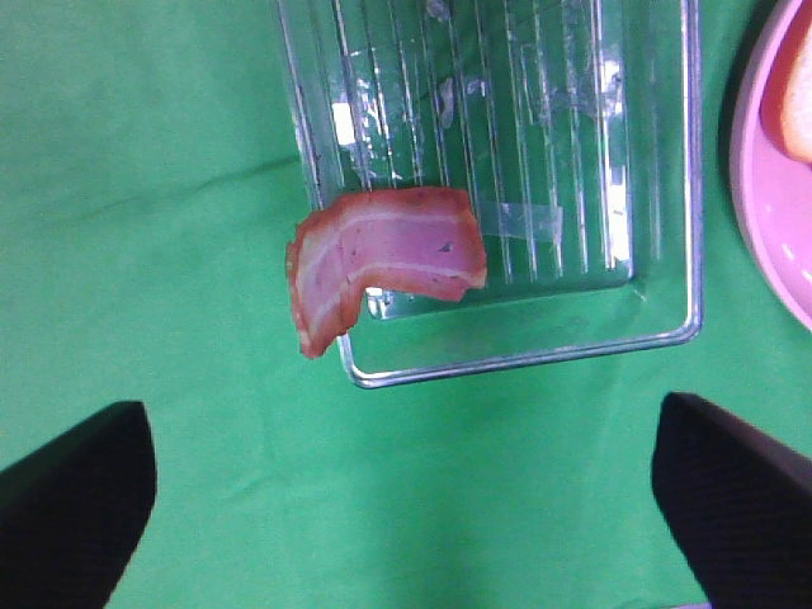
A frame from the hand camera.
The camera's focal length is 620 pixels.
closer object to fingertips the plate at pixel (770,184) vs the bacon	bacon
